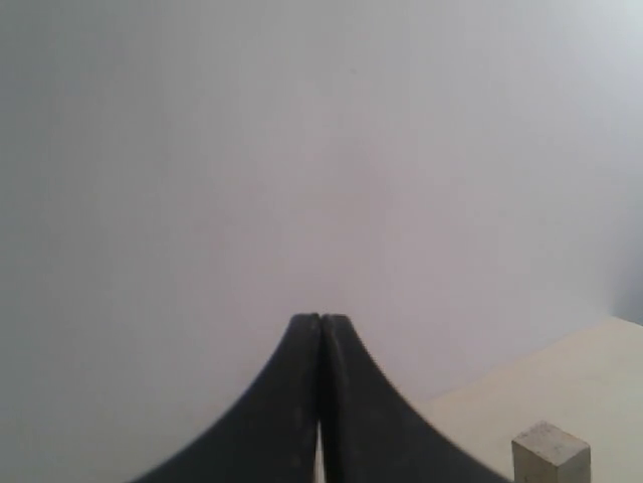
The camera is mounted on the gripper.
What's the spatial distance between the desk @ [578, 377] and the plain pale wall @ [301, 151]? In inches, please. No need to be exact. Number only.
24

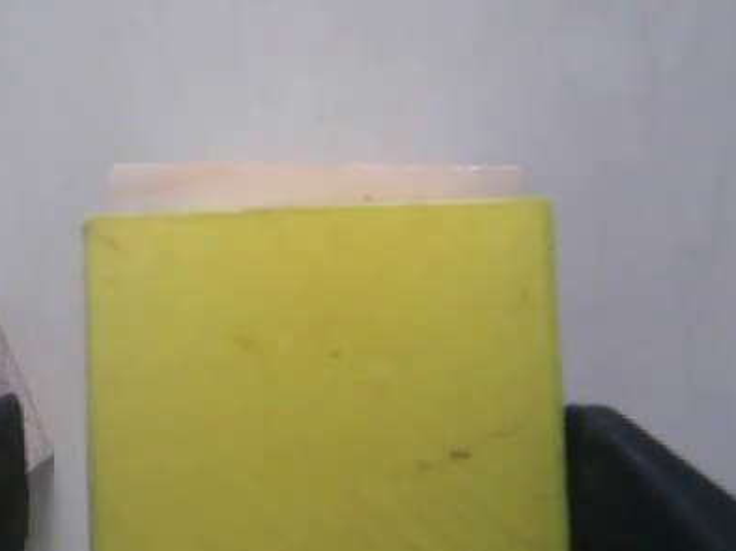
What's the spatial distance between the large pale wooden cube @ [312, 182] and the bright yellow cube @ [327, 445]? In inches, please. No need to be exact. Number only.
3

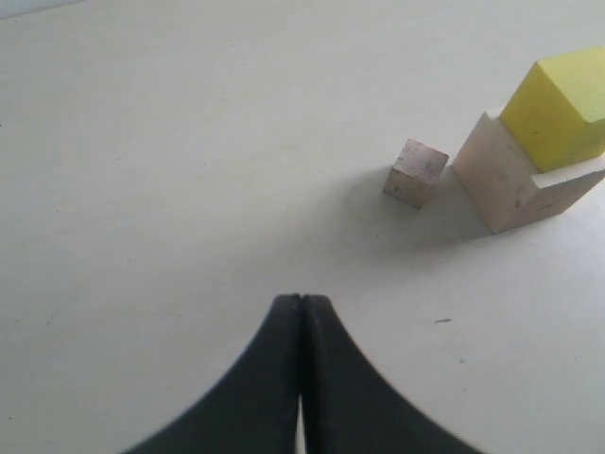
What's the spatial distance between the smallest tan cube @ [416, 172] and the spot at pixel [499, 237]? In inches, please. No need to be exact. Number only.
4

